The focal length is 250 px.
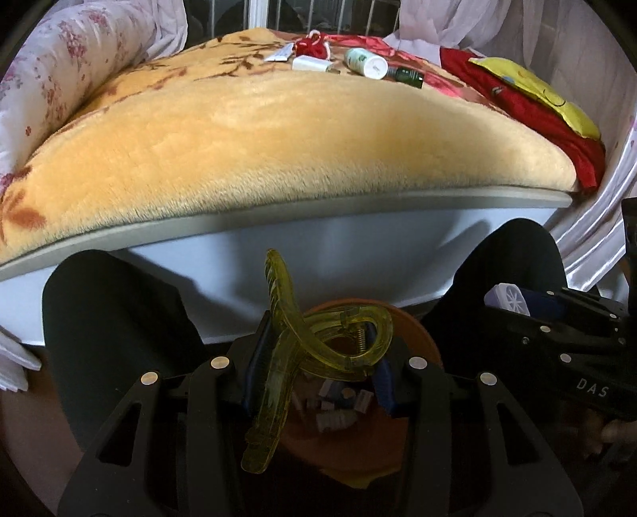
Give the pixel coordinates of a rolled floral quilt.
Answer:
[60,79]

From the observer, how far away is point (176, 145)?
119 mm

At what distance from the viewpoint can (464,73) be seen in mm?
472

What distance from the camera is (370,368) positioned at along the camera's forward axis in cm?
8.4

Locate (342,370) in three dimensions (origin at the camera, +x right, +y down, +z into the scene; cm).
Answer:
(0.9, 4.2, 8.5)

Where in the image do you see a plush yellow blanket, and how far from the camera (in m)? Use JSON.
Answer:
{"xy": [278, 139], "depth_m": 0.134}

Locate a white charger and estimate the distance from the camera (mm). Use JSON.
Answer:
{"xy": [312, 63], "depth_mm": 266}

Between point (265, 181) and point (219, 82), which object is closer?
point (265, 181)

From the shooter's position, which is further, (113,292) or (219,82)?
(219,82)

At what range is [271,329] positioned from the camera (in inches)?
3.74

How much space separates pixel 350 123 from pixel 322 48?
10.41 inches

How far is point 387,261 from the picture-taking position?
32.2 cm

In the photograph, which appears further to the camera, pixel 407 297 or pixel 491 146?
pixel 407 297

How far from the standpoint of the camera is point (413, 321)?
1.039 feet

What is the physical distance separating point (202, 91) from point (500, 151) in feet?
0.899

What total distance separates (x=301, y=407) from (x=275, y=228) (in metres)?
0.396

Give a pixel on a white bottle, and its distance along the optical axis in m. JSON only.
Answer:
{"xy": [366, 61], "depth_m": 0.281}

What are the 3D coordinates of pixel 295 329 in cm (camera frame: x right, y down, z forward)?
(-0.9, 2.6, 8.7)

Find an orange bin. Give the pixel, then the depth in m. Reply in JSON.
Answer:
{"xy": [414, 330], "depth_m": 0.323}

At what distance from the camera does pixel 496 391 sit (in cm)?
5.5

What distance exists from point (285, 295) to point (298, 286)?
22.6 centimetres

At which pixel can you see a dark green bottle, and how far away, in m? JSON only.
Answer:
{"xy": [405, 76], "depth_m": 0.315}

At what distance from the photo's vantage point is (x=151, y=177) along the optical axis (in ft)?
0.382
